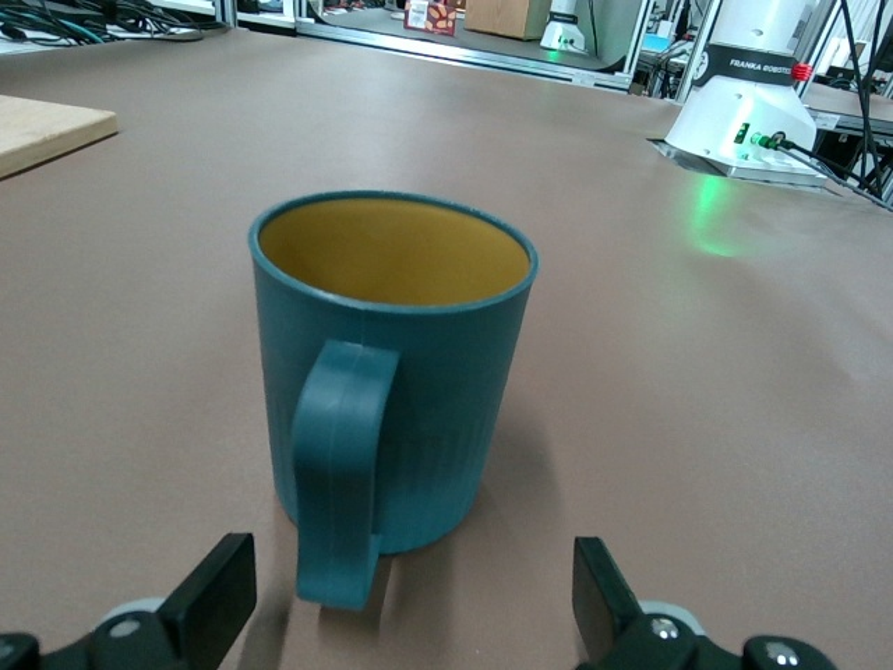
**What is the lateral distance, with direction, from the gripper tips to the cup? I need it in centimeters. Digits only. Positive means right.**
-0.2

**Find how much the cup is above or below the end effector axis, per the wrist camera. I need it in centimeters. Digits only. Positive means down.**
-5.6

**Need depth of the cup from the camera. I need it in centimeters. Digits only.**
13.0

